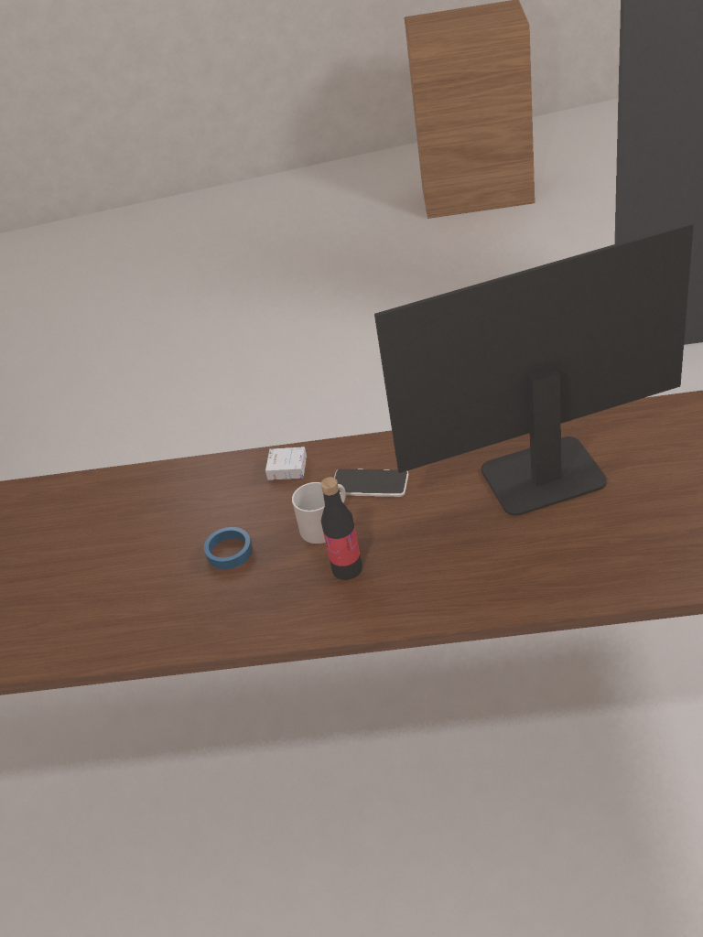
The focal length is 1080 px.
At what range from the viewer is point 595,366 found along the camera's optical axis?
2.076 metres

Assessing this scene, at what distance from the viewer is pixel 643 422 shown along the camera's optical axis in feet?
7.580

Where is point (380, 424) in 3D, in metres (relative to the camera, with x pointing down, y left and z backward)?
(-0.139, -0.090, -3.390)

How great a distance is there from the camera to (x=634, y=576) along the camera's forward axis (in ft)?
6.573

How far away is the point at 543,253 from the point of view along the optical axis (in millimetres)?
3979

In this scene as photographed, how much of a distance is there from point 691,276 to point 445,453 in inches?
61.49

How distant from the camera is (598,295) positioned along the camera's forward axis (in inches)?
77.53

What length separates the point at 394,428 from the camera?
2029 mm

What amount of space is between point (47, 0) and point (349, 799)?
10.661ft

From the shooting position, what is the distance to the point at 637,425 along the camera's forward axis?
7.560 ft

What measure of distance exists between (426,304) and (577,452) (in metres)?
0.570

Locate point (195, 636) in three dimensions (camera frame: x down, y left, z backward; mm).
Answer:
(317, 294, -2045)

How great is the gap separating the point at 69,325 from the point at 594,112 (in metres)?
2.455

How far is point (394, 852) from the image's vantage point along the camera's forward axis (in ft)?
7.639

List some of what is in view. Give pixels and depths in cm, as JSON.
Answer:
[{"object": "phone", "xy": [373, 482], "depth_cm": 227.8}, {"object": "box", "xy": [286, 463], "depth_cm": 233.1}]

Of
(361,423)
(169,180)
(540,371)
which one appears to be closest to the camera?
(540,371)

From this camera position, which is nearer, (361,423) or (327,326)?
(361,423)

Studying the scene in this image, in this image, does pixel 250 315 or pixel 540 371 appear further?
pixel 250 315
